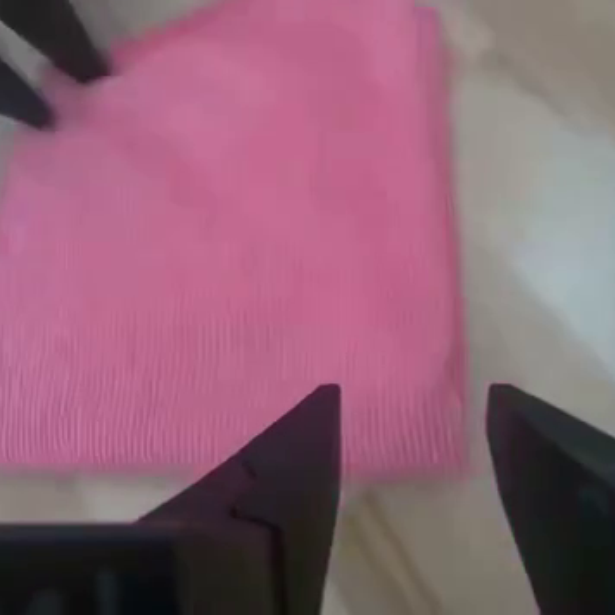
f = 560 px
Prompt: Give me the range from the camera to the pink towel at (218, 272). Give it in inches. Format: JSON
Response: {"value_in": 6.8}

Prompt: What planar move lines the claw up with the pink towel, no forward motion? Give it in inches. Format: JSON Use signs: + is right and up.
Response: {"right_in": -2.2, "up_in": 0.2}

